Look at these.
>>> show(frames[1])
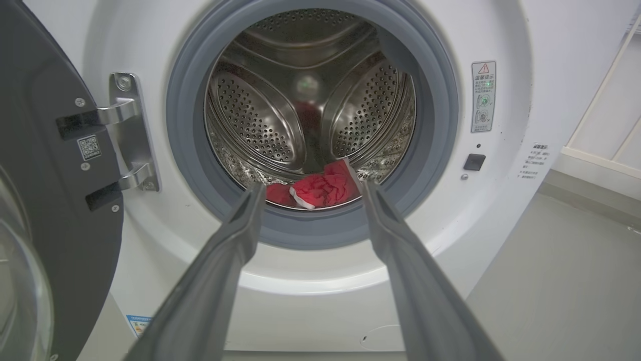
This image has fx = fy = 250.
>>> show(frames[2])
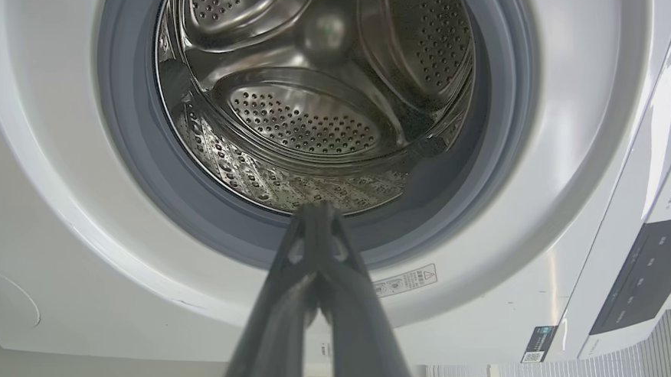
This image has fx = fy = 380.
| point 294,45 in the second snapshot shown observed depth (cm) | 64.2 |
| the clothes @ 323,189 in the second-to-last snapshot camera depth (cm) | 52.1 |
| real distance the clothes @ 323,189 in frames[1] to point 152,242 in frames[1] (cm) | 30.8 |
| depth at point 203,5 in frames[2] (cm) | 61.9 |
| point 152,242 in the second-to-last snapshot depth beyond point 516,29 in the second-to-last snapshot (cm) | 10.8 |
